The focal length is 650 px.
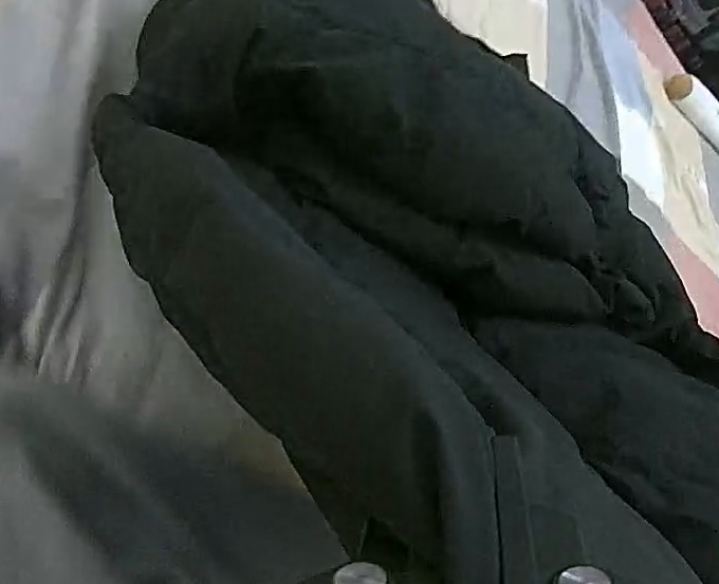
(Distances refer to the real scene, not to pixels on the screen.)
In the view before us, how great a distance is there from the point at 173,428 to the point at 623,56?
101.7 cm

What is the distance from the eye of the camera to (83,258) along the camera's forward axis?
361 millimetres

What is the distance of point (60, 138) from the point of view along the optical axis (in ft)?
1.226

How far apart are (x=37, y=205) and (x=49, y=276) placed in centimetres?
4.4

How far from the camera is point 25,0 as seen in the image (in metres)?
0.379

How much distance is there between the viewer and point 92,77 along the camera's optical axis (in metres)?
0.396

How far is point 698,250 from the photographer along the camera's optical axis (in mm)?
982

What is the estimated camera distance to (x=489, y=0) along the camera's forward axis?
821 millimetres

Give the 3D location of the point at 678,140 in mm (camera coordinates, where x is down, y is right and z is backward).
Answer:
(-286, 586, -1084)

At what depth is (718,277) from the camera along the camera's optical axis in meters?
1.010

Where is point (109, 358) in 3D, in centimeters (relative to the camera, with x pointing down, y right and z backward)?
(3.8, -14.5, -35.3)

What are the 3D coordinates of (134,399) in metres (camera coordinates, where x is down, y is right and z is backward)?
(0.061, -0.130, -0.354)

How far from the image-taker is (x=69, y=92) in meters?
0.384

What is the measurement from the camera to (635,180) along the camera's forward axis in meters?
0.890
